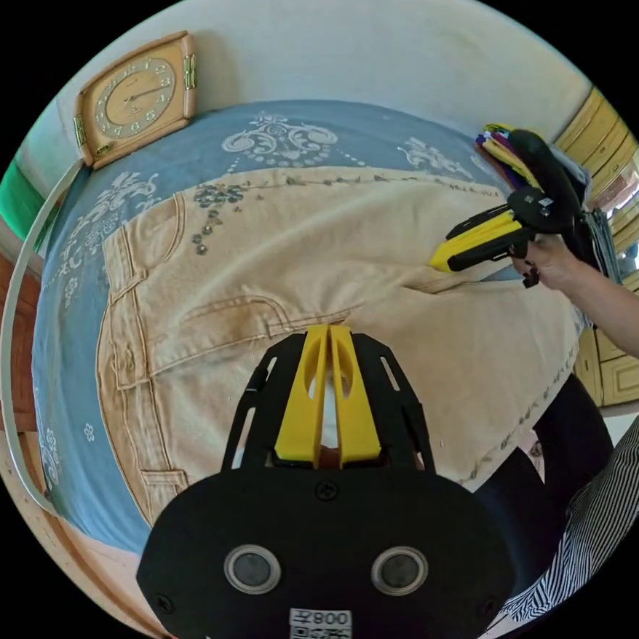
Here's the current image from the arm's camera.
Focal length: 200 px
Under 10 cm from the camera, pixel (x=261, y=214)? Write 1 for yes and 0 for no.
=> 0
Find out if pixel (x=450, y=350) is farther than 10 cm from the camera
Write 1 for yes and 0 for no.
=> 1
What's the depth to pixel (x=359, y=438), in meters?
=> about 0.06 m
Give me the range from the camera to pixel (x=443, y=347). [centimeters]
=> about 21 cm
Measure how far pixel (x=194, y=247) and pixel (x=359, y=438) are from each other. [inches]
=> about 9 in
